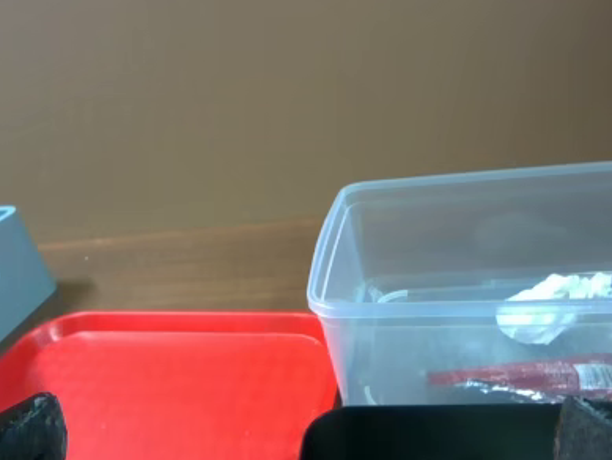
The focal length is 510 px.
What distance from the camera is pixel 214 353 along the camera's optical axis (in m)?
0.422

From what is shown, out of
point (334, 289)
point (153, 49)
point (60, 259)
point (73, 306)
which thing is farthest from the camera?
point (60, 259)

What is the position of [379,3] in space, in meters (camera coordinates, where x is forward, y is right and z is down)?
(0.529, 0.077, -0.235)

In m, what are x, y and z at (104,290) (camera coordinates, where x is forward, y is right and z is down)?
(0.560, -0.221, 0.066)

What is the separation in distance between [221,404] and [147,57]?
406 mm

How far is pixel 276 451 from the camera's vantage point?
0.322m

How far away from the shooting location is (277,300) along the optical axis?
1.595 feet

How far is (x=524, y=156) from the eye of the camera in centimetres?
58.2

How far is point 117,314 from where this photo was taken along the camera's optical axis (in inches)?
18.68

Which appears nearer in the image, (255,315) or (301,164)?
(255,315)

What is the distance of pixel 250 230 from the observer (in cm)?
63.3

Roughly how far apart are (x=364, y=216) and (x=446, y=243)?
7.5 centimetres

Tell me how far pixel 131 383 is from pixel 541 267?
0.352m

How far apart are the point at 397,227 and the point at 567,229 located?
136mm

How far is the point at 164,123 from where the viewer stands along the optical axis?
615 millimetres

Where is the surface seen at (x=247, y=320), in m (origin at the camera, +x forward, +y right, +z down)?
(0.440, -0.050, 0.078)

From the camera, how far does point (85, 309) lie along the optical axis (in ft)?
1.728

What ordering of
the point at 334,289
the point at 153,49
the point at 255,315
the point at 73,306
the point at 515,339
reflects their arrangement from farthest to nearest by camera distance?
the point at 153,49 > the point at 73,306 > the point at 255,315 > the point at 334,289 > the point at 515,339

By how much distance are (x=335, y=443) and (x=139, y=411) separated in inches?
6.40

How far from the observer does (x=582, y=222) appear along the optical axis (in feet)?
1.323

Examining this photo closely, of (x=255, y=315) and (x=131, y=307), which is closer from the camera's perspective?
(x=255, y=315)

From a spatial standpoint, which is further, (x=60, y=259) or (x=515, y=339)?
(x=60, y=259)

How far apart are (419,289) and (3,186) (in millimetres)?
565
